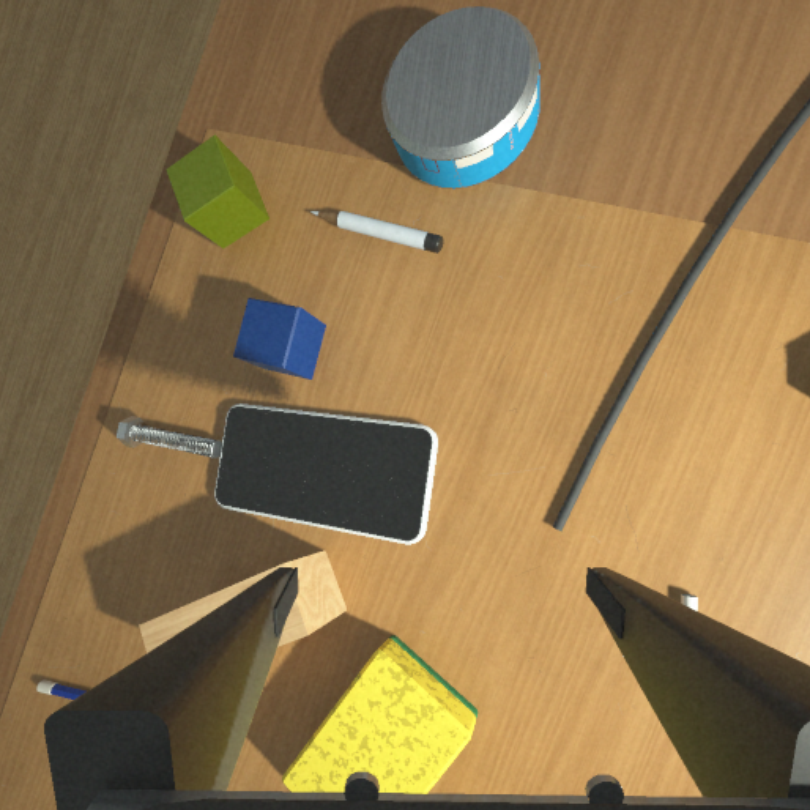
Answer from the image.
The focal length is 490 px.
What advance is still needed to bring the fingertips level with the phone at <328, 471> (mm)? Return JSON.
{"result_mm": 136}

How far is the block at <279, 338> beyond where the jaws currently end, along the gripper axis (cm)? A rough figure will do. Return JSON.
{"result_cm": 13}

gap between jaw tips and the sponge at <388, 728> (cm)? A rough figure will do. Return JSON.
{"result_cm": 14}

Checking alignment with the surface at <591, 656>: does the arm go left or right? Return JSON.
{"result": "right"}

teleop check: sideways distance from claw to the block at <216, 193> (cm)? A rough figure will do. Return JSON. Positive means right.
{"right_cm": -13}

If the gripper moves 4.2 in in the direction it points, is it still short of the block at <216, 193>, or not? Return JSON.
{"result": true}

